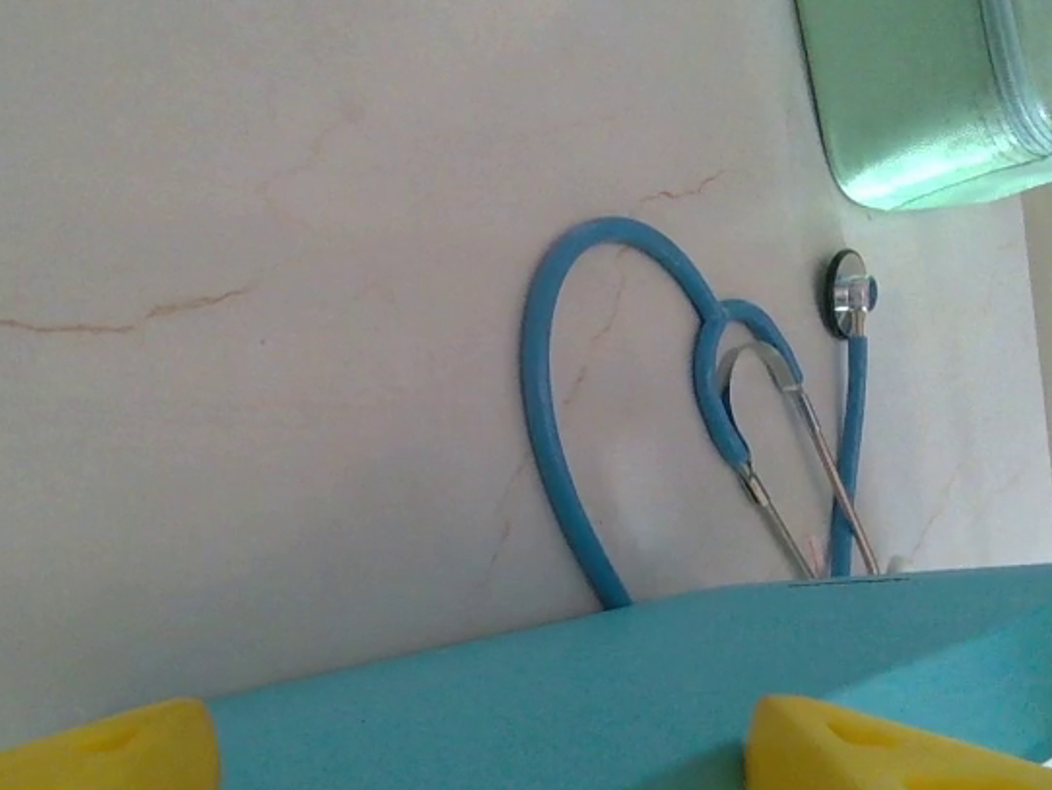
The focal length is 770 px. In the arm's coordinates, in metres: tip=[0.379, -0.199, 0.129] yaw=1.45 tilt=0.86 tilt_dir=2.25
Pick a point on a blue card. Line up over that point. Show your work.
Blue card: pixel (505, 728)
Going straight down, the gripper lands at: (479, 739)
Offset right in the image ≈ 0.016 m
Offset up in the image ≈ -0.003 m
Image right, in the arm's axes = (cos(yaw), sin(yaw)) = (cos(1.45), sin(1.45)) = (0.121, 0.993)
Image up, in the arm's axes = (-sin(yaw), cos(yaw)) = (-0.993, 0.121)
Move = offset right · image right + offset up · image up = 0.016 · (0.121, 0.993) + (-0.003) · (-0.993, 0.121) = (0.005, 0.016) m
Goal = tip + move = (0.379, -0.199) + (0.005, 0.016) = (0.384, -0.183) m
Distance to move = √(0.005² + 0.016²) = 0.017 m
Lined up before the move (within 0.02 m)? 0.017 < 0.02, so yes
